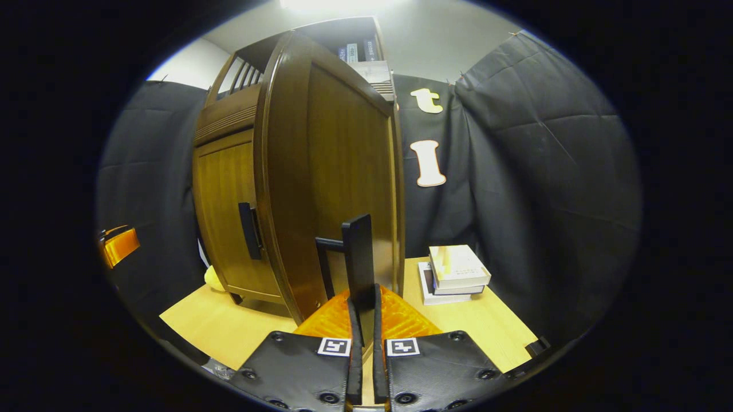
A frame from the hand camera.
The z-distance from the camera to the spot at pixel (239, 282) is 16.2 in.
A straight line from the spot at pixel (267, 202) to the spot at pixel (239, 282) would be 19.9 in long.
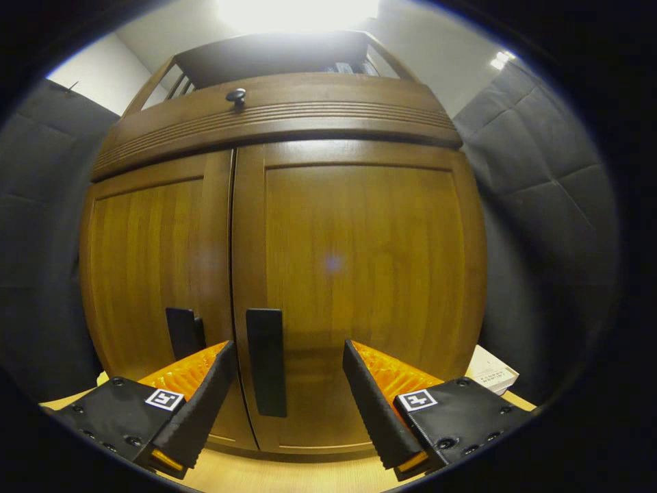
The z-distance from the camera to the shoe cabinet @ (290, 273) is 7.6 in.
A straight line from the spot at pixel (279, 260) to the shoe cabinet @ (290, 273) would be 0.7 in long.
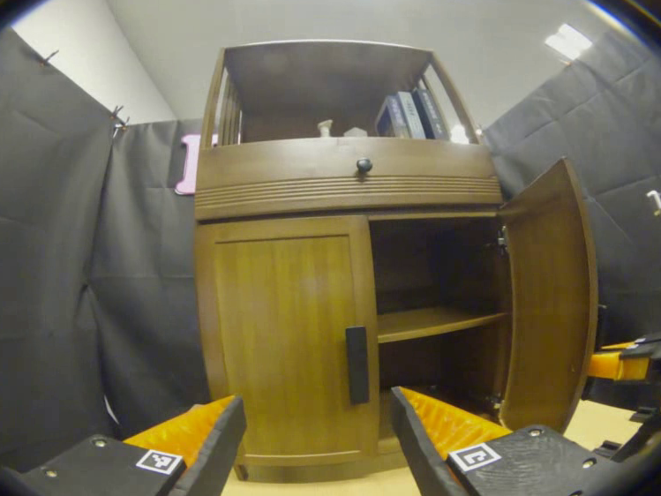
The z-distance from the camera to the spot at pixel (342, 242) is 19.2 in.
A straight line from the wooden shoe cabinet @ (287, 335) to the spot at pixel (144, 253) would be 33.4 in long.
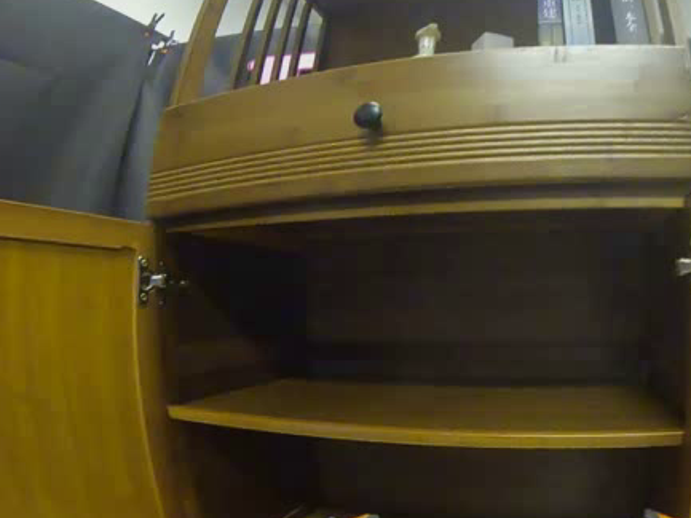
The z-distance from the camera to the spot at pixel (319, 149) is 18.9 in.
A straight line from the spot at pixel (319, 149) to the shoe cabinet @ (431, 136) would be 4.2 in long.
